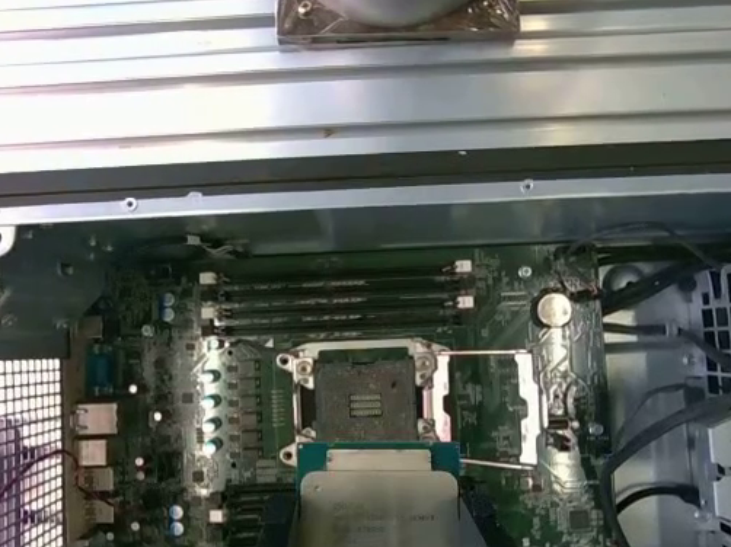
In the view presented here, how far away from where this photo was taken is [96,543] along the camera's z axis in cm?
31.2

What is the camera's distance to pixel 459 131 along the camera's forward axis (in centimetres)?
38.4

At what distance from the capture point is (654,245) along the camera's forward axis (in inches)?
14.36

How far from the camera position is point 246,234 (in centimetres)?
31.3

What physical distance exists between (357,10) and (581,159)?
0.225 metres

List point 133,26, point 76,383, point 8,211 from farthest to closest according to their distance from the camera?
point 133,26
point 76,383
point 8,211

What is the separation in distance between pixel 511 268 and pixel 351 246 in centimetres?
9.7

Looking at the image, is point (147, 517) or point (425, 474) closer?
point (425, 474)

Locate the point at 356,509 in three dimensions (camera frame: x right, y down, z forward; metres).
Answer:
(-0.003, 0.065, 0.157)

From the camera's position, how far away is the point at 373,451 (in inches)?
6.42

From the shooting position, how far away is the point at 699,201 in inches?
9.43

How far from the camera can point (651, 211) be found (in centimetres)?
27.2

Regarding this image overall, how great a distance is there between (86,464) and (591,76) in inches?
15.34

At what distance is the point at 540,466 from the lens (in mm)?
336

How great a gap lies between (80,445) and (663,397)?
342mm

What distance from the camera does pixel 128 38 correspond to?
1.258ft

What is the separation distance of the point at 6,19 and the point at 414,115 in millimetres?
279

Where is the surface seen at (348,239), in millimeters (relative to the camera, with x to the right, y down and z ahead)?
(-9, -18, 317)

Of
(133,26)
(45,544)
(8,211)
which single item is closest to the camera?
(8,211)

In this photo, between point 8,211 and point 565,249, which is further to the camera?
point 565,249

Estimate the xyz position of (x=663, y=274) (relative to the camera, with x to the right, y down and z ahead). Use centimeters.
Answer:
(18.1, 0.1, 35.7)

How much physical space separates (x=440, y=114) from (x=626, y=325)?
0.178 m

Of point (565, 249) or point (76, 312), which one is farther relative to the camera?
point (565, 249)
